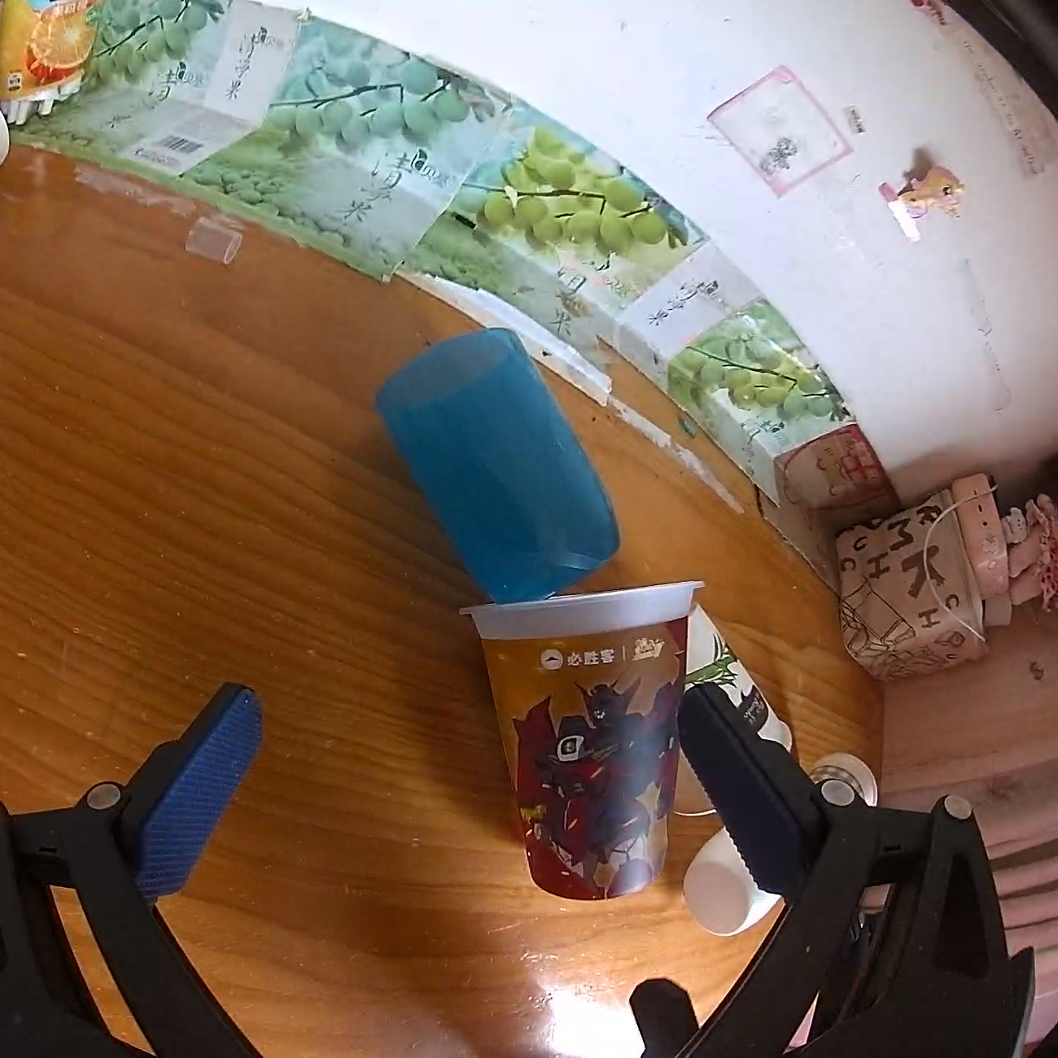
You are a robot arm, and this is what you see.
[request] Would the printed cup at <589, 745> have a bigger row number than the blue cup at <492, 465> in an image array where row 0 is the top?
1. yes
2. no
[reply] 1
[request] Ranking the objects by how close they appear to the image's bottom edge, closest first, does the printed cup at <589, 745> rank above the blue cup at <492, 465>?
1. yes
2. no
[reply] 1
